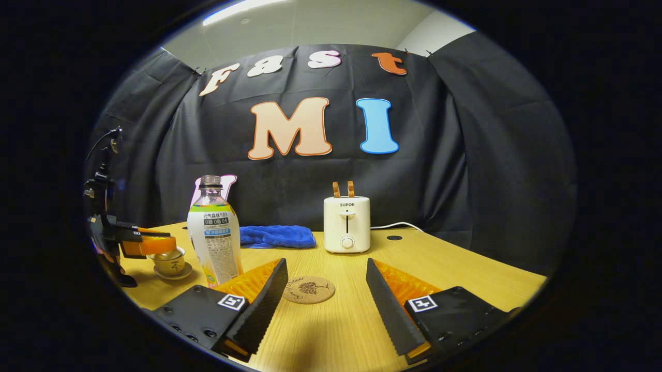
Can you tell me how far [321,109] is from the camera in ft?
2.421

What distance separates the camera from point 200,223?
0.141 m

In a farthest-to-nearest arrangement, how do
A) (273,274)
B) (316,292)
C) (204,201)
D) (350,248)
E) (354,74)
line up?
(354,74) > (350,248) > (316,292) > (204,201) > (273,274)

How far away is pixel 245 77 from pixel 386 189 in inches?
46.77

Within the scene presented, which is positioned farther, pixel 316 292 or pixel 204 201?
pixel 316 292

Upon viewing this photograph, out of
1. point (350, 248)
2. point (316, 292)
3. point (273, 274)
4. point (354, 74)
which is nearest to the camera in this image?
point (273, 274)

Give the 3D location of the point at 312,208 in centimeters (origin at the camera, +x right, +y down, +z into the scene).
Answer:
(-8.9, 10.0, 77.0)

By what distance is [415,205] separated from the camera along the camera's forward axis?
750mm

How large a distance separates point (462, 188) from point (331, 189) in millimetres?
720

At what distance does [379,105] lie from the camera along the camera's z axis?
73.9 cm

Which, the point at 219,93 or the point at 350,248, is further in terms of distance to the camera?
the point at 219,93

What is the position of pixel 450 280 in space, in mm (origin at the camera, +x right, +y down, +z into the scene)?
(243, 208, 222)

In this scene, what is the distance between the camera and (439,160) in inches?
28.78

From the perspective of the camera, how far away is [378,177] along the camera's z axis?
759 mm

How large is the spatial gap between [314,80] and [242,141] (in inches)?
21.93

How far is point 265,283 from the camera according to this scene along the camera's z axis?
97 millimetres

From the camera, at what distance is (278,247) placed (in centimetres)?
50.7

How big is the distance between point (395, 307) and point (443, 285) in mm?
260

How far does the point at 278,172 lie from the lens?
762 mm

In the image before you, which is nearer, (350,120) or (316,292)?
(316,292)

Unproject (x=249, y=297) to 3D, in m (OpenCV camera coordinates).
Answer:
(-0.054, 0.081, 0.078)

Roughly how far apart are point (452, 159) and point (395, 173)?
0.366 metres

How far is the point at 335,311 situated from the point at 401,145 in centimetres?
80.5
